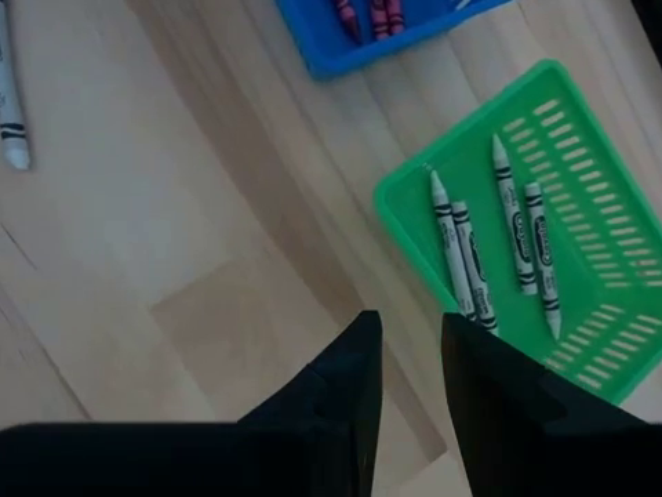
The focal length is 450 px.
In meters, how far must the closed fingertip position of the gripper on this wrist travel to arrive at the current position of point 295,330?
0.13

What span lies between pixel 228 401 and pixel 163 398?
3.0 cm

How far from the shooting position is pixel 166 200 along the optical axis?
8.88 inches

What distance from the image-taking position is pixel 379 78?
0.24 meters

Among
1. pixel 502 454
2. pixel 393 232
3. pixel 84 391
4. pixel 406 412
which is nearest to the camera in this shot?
pixel 502 454

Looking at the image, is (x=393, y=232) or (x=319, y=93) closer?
(x=393, y=232)

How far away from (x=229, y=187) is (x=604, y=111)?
0.761 ft

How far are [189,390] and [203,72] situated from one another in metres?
0.16

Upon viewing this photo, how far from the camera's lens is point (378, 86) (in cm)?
24.3

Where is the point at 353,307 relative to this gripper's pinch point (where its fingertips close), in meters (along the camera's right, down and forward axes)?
(-0.008, 0.012, 0.132)

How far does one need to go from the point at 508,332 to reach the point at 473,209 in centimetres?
7.3

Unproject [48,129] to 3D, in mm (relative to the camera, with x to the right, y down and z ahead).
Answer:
(-129, -55, 218)

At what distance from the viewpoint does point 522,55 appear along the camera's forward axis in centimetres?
25.8

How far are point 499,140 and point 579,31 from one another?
97 millimetres

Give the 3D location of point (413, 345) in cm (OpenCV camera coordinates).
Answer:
(4.5, 5.3, 24.4)

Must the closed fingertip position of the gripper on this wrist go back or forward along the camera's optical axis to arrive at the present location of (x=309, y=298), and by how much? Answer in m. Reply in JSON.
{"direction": "forward", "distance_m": 0.128}

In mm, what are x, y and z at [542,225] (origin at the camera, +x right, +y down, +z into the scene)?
(121, -13, 246)

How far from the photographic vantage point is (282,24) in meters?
0.24

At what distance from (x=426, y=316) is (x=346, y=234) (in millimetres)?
64

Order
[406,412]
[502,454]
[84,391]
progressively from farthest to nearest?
[406,412] > [84,391] > [502,454]

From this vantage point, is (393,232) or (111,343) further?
(111,343)

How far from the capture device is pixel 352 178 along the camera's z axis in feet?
0.79

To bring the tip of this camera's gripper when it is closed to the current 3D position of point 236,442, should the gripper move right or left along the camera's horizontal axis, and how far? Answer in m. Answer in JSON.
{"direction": "left", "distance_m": 0.028}

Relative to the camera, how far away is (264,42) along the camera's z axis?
0.23 m

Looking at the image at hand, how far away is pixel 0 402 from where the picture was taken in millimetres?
213

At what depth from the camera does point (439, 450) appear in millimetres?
245

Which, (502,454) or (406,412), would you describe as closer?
(502,454)
